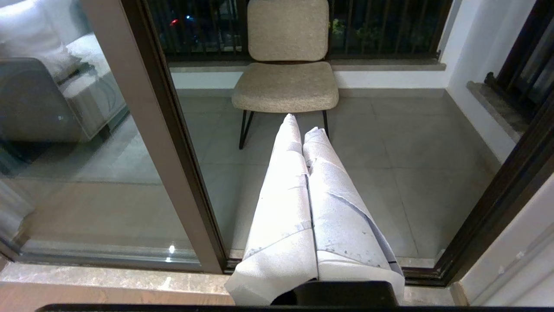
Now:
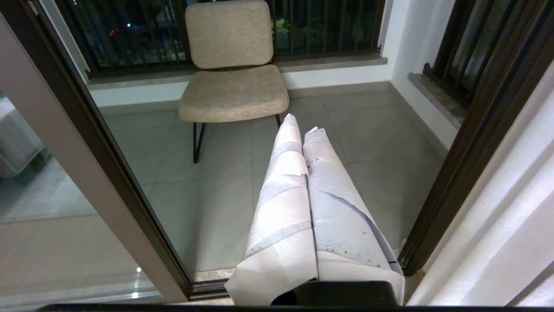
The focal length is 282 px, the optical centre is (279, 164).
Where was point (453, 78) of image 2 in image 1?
[520, 90]
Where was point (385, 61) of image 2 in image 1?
[443, 68]
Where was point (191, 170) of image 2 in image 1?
[236, 155]
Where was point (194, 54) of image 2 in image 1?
[250, 46]
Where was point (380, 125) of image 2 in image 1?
[429, 132]
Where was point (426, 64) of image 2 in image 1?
[490, 73]
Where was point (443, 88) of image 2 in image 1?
[506, 100]
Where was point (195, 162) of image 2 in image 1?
[241, 148]
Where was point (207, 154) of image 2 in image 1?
[252, 142]
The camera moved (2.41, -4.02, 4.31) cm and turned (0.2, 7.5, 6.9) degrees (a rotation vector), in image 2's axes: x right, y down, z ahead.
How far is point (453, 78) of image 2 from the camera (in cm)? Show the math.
Match in image 1: (520, 90)
Lens distortion: small
With the camera's turn undone = (520, 90) rotated by (-0.2, -7.5, -6.9) degrees = (453, 74)
Shift in y = 74 − 78 = -4 px, too small to triangulate
Depth by eye ≈ 167.5 cm
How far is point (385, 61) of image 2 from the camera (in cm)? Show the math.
Match in image 1: (443, 68)
Lens distortion: small
With the camera's turn undone = (443, 68) rotated by (-0.2, -7.5, -6.9) degrees = (385, 59)
Shift in y = 59 − 61 = -2 px, too small to triangulate
Depth by eye ≈ 211.6 cm
